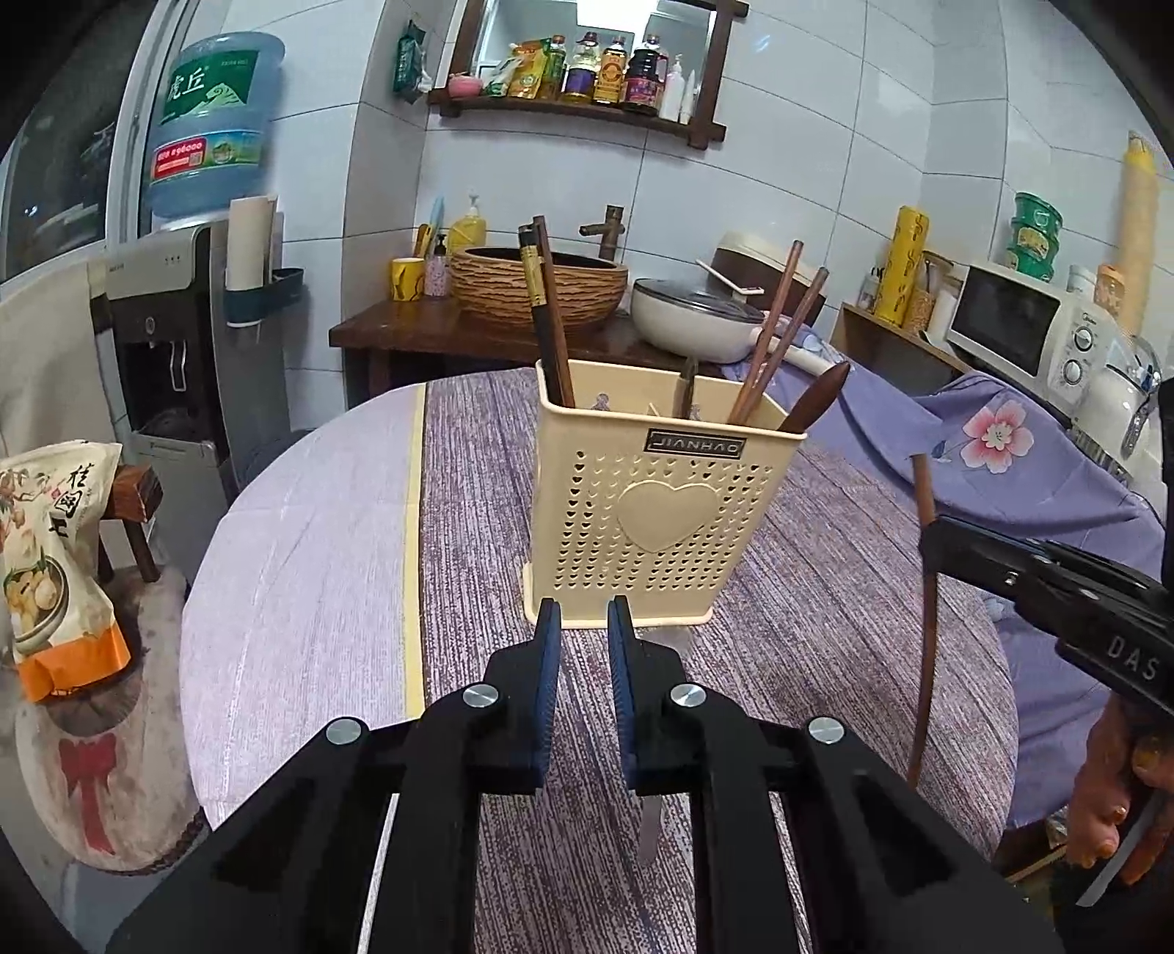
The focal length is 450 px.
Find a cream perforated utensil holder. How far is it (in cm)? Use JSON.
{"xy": [650, 505], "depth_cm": 23.0}
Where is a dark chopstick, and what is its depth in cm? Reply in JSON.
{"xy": [797, 246], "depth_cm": 24.8}
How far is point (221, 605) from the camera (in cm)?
23.0
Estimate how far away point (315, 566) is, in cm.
28.2
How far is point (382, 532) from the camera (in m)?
0.325
